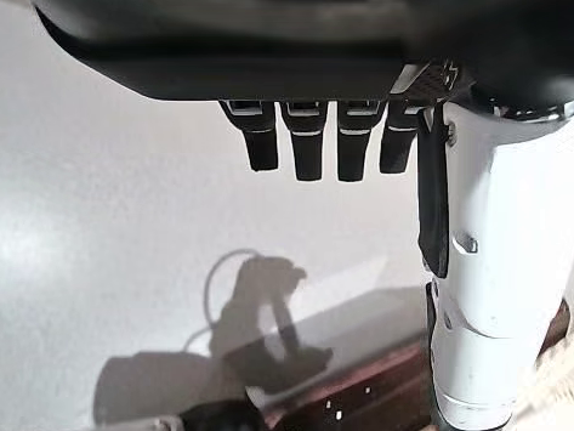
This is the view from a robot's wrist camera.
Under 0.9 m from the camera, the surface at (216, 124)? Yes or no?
Yes

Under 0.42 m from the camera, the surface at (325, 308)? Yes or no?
No

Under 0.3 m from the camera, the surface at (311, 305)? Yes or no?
No

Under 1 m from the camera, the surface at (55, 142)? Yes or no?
Yes

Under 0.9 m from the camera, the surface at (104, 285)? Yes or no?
Yes

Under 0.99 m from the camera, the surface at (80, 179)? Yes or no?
Yes

